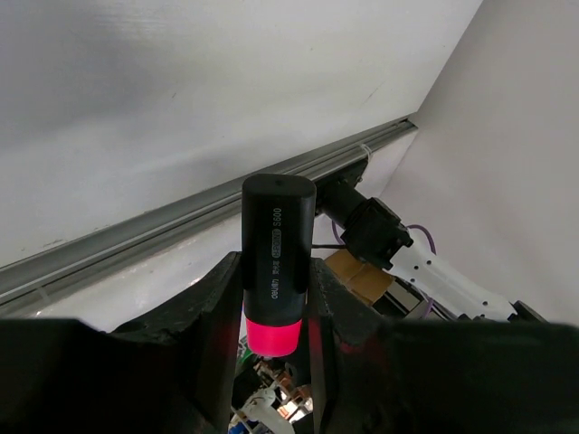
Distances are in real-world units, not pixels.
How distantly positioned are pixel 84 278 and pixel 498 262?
0.751m

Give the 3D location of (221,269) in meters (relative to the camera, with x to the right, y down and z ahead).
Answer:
(-0.023, 0.016, 0.118)

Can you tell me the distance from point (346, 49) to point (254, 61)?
13.2 centimetres

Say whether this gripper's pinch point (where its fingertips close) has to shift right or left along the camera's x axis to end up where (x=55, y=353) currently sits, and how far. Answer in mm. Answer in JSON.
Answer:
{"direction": "left", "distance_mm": 16}

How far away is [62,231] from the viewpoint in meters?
0.259

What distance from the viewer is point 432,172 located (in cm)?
76.6

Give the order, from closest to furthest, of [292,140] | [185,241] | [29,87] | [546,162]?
[29,87]
[185,241]
[292,140]
[546,162]

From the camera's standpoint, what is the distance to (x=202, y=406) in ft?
0.236

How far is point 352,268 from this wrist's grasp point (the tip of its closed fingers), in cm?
65.4

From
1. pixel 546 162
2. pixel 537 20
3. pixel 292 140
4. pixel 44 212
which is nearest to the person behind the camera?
pixel 44 212

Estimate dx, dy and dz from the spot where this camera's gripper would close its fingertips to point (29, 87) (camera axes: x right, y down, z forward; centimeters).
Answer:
(-12.9, -8.6, 3.3)

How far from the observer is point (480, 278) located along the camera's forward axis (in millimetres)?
778

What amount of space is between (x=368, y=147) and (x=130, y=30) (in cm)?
47.5

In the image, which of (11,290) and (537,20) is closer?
(11,290)

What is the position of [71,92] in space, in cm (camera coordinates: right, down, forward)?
(-12.3, -7.2, 19.9)

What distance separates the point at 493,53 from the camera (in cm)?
61.5

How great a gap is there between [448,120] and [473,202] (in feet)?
0.573

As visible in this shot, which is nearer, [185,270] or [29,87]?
[29,87]

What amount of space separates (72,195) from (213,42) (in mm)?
145

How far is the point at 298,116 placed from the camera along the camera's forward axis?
15.32 inches

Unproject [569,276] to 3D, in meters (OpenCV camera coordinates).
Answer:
(0.523, 0.105, 0.656)

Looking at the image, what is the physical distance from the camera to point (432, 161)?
0.758 m

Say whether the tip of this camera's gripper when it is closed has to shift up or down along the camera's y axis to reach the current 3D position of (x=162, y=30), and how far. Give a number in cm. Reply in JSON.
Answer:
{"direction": "up", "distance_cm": 13.2}

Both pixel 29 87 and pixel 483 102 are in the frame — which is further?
pixel 483 102

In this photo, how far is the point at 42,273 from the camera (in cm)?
27.5

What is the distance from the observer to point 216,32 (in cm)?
24.1

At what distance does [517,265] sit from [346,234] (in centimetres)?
41.7
